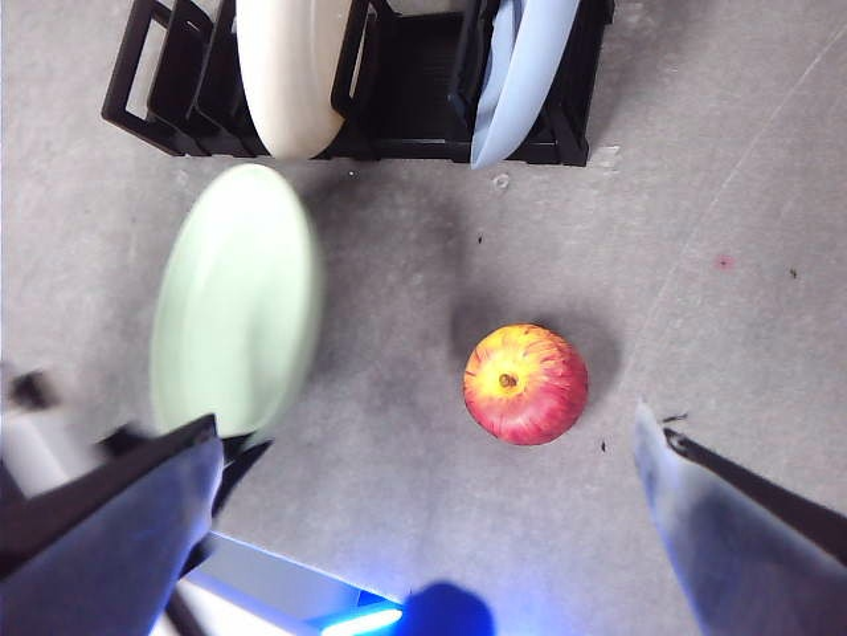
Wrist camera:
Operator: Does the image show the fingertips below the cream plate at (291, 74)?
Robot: Yes.
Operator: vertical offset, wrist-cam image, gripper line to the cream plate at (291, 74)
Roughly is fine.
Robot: Offset is 3 in up.
